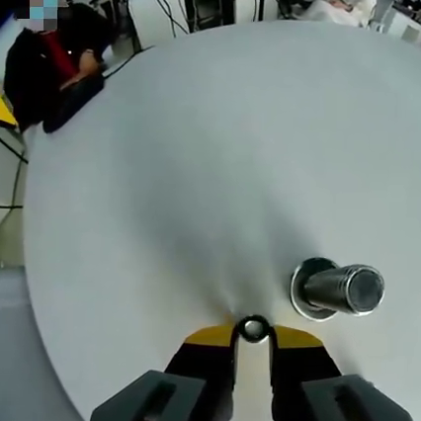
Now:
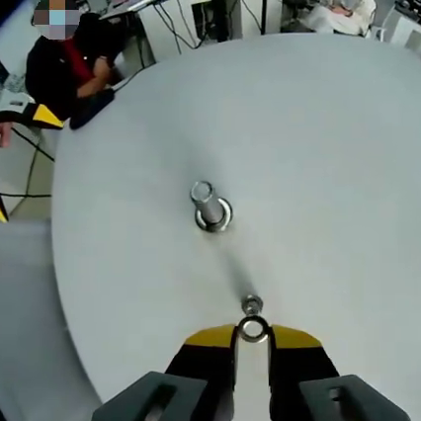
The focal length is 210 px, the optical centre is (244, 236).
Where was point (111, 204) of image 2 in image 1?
[111, 259]
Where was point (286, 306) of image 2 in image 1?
[388, 381]
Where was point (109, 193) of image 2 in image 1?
[104, 238]
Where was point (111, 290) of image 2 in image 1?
hidden
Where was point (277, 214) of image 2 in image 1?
[385, 273]
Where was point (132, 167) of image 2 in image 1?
[141, 192]
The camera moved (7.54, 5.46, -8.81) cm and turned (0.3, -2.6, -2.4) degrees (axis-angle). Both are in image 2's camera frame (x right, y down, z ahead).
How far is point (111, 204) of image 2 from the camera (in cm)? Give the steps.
Match in image 1: (111, 259)
Lens distortion: too large to triangulate
Depth by eye: about 22.4 cm
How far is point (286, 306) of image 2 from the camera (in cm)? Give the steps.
Match in image 1: (388, 381)
Lens distortion: too large to triangulate
Depth by eye: about 19.0 cm
